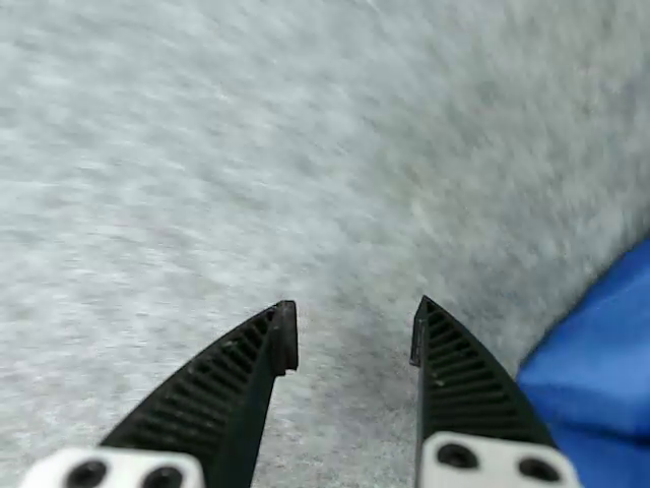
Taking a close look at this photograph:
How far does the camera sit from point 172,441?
0.266 feet

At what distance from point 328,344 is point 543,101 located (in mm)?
121

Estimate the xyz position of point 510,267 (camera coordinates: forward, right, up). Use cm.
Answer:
(18.1, 7.7, -1.1)

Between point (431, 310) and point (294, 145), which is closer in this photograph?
point (431, 310)

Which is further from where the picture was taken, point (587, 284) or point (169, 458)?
point (587, 284)

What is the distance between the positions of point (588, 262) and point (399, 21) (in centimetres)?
11.6

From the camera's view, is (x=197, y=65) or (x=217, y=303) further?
(x=217, y=303)

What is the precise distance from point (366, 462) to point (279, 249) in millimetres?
112

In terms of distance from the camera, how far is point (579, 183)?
0.556ft

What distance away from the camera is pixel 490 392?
0.302 feet

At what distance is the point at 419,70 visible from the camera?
0.506ft

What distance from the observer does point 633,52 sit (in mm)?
153

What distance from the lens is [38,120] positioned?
0.158 metres

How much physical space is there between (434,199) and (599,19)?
7.7 centimetres

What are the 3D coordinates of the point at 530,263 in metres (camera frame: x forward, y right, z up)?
(0.181, 0.085, -0.010)

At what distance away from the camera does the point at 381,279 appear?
0.596ft

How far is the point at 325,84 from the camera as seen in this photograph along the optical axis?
0.510 feet
